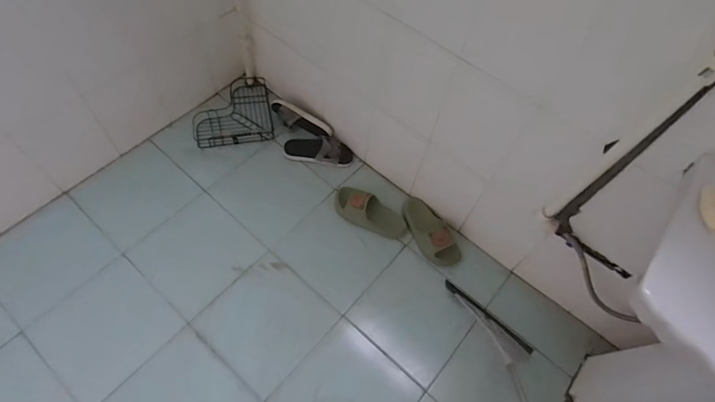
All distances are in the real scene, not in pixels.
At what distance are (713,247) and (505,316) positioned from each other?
71.1 cm

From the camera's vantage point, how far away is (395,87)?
1184 millimetres

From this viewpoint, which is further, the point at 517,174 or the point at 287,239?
the point at 287,239

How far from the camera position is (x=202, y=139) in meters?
1.510

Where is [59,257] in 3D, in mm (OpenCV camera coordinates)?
(-884, 167, 1250)

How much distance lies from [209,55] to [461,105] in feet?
3.217

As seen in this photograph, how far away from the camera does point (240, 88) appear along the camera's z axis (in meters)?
1.655

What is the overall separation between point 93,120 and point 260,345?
90.4 cm

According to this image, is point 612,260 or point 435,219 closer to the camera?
point 612,260

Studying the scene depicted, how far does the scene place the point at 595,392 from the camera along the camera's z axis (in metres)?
1.100

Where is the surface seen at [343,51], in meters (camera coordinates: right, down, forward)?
(-0.043, -0.455, 1.279)

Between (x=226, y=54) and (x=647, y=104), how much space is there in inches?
52.91

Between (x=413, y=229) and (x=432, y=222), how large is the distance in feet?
0.217

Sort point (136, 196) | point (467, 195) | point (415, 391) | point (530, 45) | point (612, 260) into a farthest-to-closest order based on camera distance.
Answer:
point (136, 196), point (467, 195), point (415, 391), point (612, 260), point (530, 45)

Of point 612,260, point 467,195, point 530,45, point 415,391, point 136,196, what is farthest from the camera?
point 136,196

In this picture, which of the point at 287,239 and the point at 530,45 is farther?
the point at 287,239

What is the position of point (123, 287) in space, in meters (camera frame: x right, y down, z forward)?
(-0.678, 0.249, 1.219)

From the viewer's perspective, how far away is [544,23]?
804 mm

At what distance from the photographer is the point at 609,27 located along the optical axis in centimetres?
72.7

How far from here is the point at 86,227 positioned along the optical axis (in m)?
1.306

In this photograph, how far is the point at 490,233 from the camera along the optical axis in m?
1.256

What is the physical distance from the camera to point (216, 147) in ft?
4.931

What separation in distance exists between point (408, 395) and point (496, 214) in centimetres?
54.7
